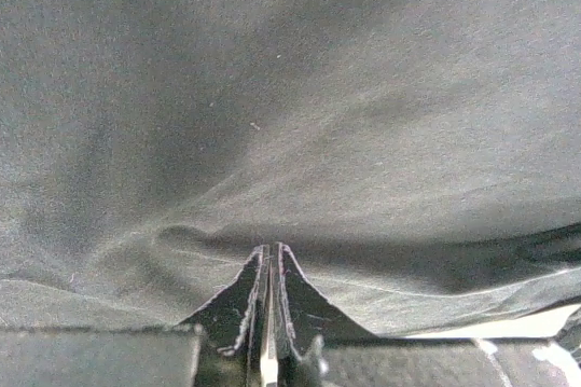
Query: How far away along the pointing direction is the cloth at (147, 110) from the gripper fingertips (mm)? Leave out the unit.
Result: 25
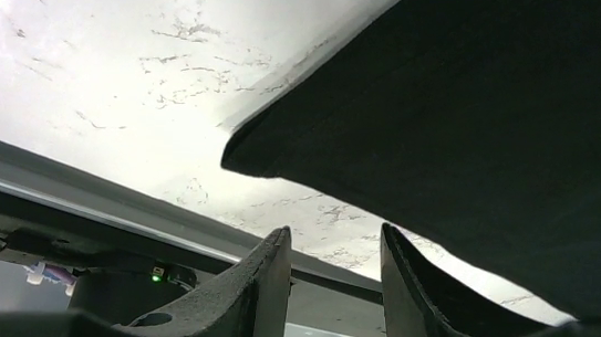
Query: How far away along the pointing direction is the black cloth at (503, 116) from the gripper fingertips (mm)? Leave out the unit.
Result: 16
